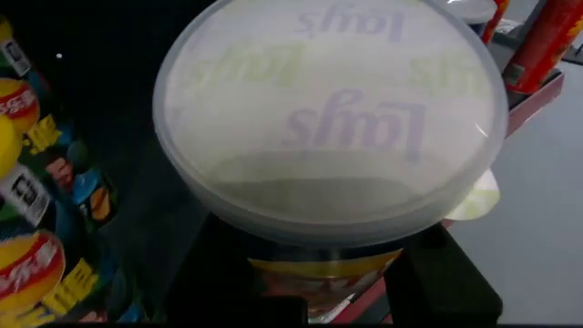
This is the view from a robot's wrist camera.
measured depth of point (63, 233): 6.2 in
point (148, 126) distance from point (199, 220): 7.1 in
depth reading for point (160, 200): 14.1 in
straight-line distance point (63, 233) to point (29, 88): 5.6 in
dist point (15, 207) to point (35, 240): 0.8 in
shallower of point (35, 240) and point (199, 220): point (35, 240)
